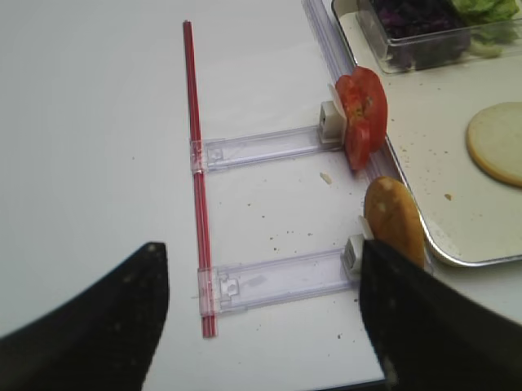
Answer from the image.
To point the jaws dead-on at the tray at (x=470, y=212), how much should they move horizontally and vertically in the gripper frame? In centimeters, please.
18.4 right / 8.8 down

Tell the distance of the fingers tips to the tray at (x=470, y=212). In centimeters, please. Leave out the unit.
29.5

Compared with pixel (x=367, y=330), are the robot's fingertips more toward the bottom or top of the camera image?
top

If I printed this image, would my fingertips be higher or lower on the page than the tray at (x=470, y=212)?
lower

